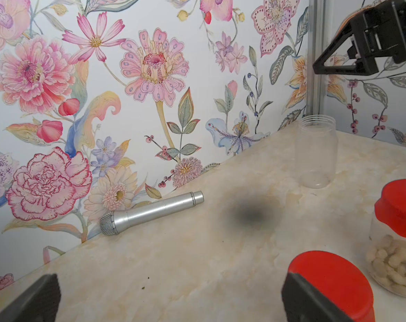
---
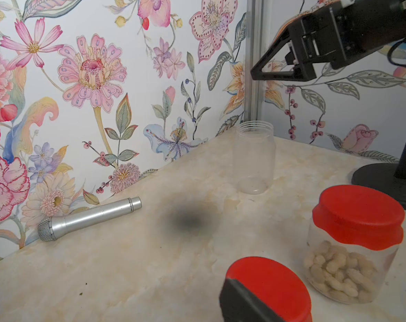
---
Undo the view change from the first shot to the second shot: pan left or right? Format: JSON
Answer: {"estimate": "left"}
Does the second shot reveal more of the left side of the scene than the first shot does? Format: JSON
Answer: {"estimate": "no"}
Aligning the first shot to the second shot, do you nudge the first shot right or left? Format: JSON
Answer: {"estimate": "left"}
